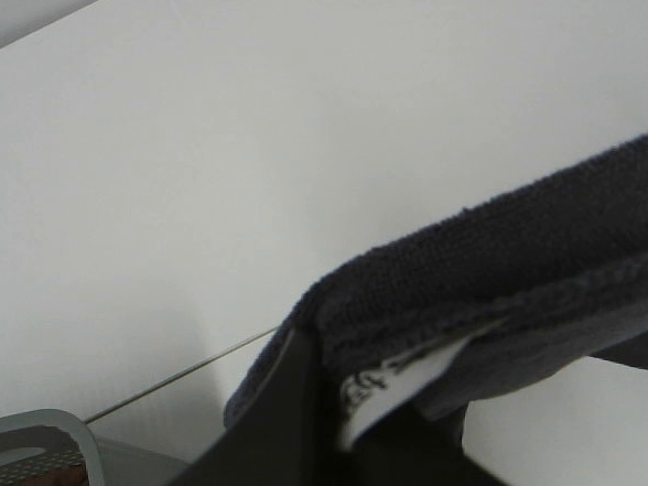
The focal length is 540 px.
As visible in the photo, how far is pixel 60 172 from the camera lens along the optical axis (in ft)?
2.208

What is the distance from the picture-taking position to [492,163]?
1.796 ft

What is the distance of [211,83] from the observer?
679mm

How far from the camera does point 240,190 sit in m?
0.602

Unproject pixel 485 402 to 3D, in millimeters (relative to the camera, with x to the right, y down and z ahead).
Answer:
(133, 131, 456)

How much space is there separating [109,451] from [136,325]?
0.243m

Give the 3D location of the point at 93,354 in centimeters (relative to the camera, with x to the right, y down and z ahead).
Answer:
(-23.4, 11.2, 55.9)

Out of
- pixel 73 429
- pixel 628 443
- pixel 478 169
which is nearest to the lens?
pixel 73 429

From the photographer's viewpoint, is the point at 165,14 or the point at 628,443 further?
the point at 165,14

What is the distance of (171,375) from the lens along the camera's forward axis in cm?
52.5

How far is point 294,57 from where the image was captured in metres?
0.669

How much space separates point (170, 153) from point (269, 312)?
0.800 feet

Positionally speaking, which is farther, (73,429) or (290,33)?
(290,33)

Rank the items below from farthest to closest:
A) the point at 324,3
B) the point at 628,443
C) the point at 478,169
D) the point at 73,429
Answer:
the point at 324,3
the point at 478,169
the point at 628,443
the point at 73,429

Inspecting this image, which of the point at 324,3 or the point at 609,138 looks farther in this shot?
the point at 324,3

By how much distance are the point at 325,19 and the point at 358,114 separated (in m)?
0.160

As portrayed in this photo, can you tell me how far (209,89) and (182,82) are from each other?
4.4 cm

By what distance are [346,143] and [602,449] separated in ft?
1.210

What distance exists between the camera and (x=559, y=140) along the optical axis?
54.2 cm

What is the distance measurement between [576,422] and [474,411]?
0.077 metres

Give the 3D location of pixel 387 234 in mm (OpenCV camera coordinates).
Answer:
(63, -9, 541)

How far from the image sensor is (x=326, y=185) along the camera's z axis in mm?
580

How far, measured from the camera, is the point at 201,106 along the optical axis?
2.187 ft
